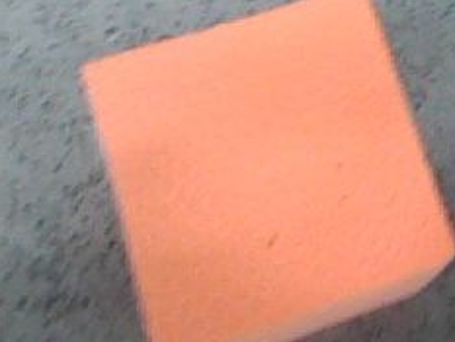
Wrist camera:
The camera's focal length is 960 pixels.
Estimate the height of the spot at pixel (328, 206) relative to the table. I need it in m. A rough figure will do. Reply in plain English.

Its height is 0.06 metres.

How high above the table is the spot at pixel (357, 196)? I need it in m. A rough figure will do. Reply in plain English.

Its height is 0.06 metres.

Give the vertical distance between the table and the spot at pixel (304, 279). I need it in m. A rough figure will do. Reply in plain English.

Its height is 0.06 metres.

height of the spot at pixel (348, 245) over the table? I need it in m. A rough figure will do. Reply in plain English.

It's 0.06 metres up.

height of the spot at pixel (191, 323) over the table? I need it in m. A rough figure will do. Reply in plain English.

It's 0.06 metres up.

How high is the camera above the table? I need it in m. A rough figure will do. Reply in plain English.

It's 0.24 metres up.

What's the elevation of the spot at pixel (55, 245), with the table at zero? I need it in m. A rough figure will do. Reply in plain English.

It's 0.00 metres up.

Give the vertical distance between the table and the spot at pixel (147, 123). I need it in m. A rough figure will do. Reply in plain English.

It's 0.06 metres up.

